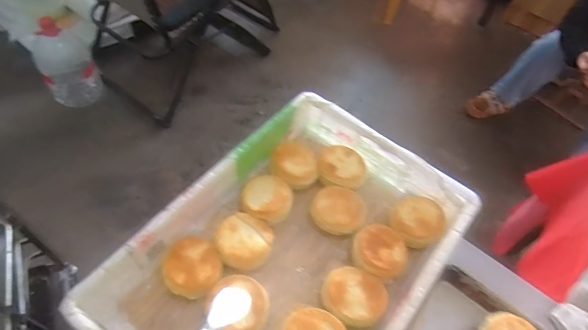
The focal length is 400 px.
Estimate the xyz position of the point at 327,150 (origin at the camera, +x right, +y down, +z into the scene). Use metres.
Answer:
(0.071, -0.032, 0.846)

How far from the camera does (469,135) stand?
6.581 ft

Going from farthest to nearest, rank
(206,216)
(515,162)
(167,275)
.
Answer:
(515,162) > (206,216) > (167,275)

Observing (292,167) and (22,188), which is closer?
(292,167)

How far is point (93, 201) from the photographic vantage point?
175.3cm

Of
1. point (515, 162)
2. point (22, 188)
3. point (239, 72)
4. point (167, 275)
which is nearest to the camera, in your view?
point (167, 275)

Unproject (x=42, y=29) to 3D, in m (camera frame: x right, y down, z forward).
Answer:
(-1.150, -0.620, 1.835)

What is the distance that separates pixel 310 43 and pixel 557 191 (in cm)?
152.2

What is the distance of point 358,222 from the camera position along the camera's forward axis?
75.5 cm

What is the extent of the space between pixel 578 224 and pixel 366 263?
2.487 ft

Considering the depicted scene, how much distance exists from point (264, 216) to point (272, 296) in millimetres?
145

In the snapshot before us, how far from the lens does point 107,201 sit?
1.780 meters

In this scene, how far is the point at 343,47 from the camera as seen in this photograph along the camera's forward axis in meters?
2.459

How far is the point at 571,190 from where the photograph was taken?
1.282 meters

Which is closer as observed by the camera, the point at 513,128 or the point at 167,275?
the point at 167,275

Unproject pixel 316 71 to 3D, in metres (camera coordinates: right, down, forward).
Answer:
(0.121, -0.513, 2.207)

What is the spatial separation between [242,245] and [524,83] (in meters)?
1.798

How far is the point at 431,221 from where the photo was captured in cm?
76.0

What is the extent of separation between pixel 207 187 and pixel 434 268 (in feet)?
1.341

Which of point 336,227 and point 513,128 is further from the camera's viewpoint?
point 513,128

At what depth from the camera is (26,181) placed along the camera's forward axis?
5.343ft

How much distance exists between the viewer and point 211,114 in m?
1.898

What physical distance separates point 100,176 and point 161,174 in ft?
0.855
